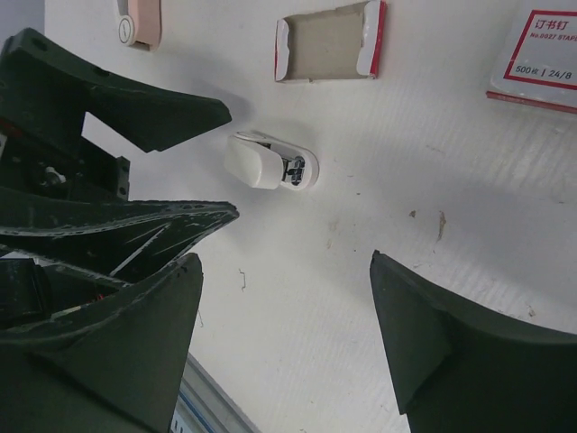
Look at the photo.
- Please estimate how far the surface at (517, 218) lies from the surface at (350, 193). (in cm) Use a full sentence.
- The distance separating the surface at (517, 218) and the surface at (350, 193) is roughly 9.0 centimeters.
- does the surface at (405, 69) sit further than 30 centimeters away from the lens
Yes or no?
- No.
- Next, the distance between the surface at (151, 372) and the surface at (134, 293). (in cm) Use a full sentence.
- The estimated distance from the surface at (134, 293) to the surface at (151, 372) is 2.2 centimeters.
- Out of the surface at (13, 59) and the surface at (225, 373), which one is the farther away? Use a full sentence.
- Of the surface at (13, 59) and the surface at (225, 373), the camera is farther from the surface at (225, 373).
- how far away is the surface at (405, 69) from the surface at (225, 373)
(in cm) Use a full sentence.
- Taking depth into account, the surface at (225, 373) and the surface at (405, 69) are 29.0 centimeters apart.
- Distance from camera to the surface at (350, 193) minus distance to the surface at (151, 372): what is it? (in cm) Use a full sentence.
- The difference in camera distance, the surface at (350, 193) minus the surface at (151, 372), is 12.2 centimeters.
- Depth to the surface at (517, 218), please. (in cm) Use a full sentence.
- The distance from the camera to the surface at (517, 218) is 16.2 centimeters.
- Estimate the distance from the camera to the surface at (134, 293). (in cm) Use a full sentence.
- The surface at (134, 293) lies at roughly 9.8 centimeters from the camera.
